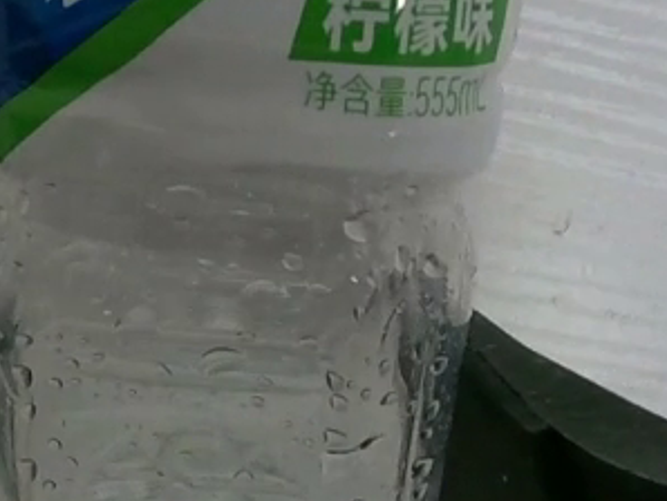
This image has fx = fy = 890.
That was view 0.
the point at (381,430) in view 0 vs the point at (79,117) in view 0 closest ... The point at (79,117) in view 0
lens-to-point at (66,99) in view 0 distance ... 0.09 m
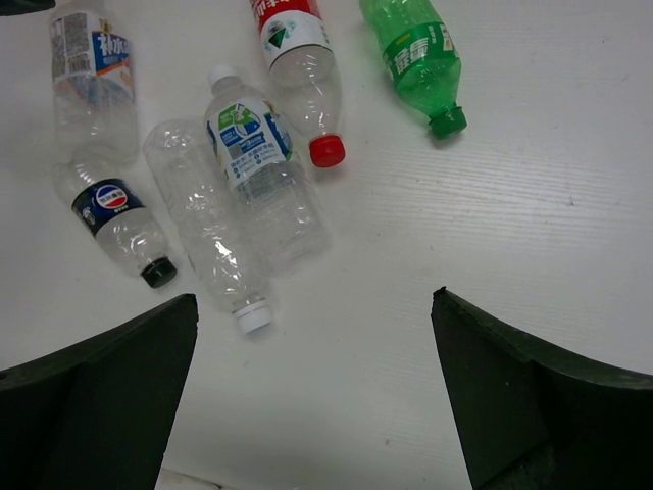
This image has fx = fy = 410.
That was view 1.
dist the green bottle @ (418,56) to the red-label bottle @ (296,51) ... 0.11 m
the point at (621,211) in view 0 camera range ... 0.16 m
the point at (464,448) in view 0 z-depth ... 0.11 m
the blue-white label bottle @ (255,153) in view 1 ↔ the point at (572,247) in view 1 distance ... 0.29 m
